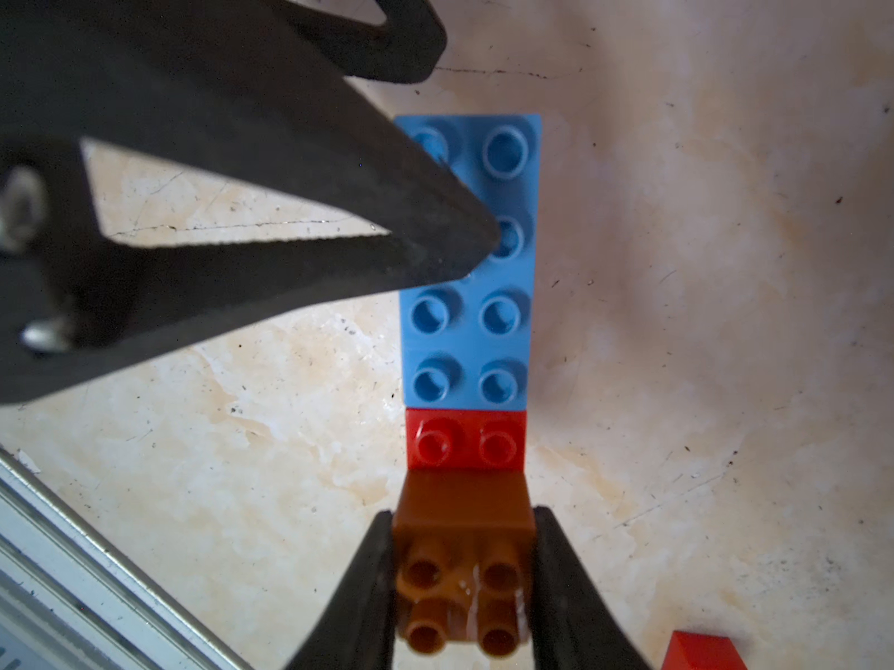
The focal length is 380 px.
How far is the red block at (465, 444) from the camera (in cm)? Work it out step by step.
Real size ≈ 1.5 cm
Edge pixels: (465, 468), (466, 410)
Size in pixels = √((466 − 465)² + (468 − 410)²) = 58 px
Distance = focal length × real size ÷ size in pixels = 380 × 1.5 ÷ 58 = 9.8 cm
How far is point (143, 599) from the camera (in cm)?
21.7
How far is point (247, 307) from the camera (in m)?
0.063
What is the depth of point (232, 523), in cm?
20.2
